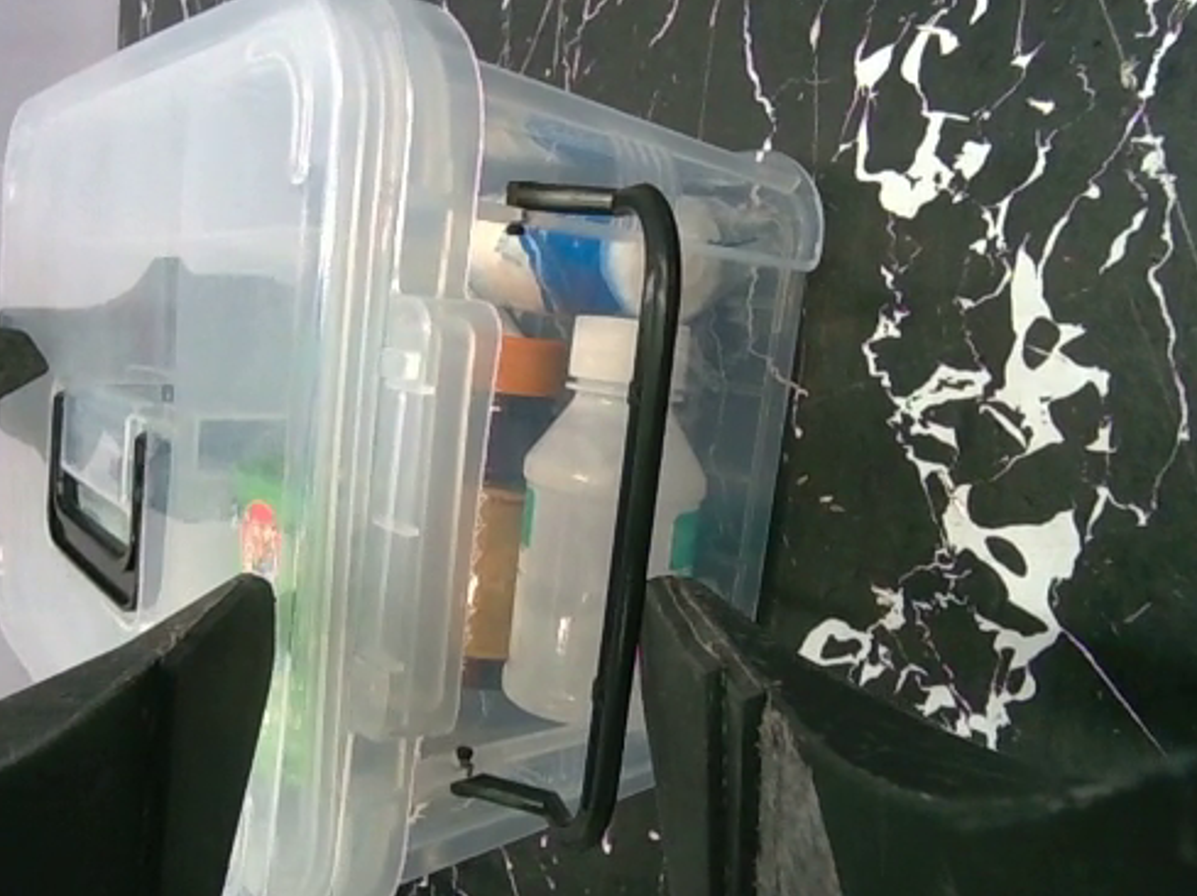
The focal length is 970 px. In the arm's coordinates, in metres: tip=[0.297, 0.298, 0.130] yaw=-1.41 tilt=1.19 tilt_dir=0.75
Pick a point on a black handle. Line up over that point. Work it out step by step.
Black handle: pixel (667, 280)
Where the gripper would land: (456, 592)
Gap right in the picture ≈ 0.023 m
Gap up in the picture ≈ 0.048 m
Picture right, in the arm's axes = (cos(yaw), sin(yaw)) = (cos(-1.41), sin(-1.41)) = (0.160, -0.987)
Picture up, in the arm's axes = (-sin(yaw), cos(yaw)) = (0.987, 0.160)
Move = gap right × picture right + gap up × picture up = 0.023 × (0.160, -0.987) + 0.048 × (0.987, 0.160) = (0.051, -0.015) m
New position = tip + move = (0.297, 0.298) + (0.051, -0.015) = (0.348, 0.283) m
Distance to move = √(0.051² + (-0.015)²) = 0.053 m
Lined up already (within 0.02 m)? 0.053 ≥ 0.02, so no
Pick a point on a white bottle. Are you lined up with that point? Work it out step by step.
White bottle: pixel (574, 463)
Where the gripper would land: (456, 592)
Gap right in the picture ≈ -0.004 m
Gap up in the picture ≈ 0.021 m
Picture right, in the arm's axes = (cos(yaw), sin(yaw)) = (cos(-1.41), sin(-1.41)) = (0.160, -0.987)
Picture up, in the arm's axes = (-sin(yaw), cos(yaw)) = (0.987, 0.160)
Move = gap right × picture right + gap up × picture up = -0.004 × (0.160, -0.987) + 0.021 × (0.987, 0.160) = (0.020, 0.007) m
New position = tip + move = (0.297, 0.298) + (0.020, 0.007) = (0.317, 0.305) m
Distance to move = √(0.020² + 0.007²) = 0.021 m
Lined up (within 0.02 m)? 0.021 ≥ 0.02, so no
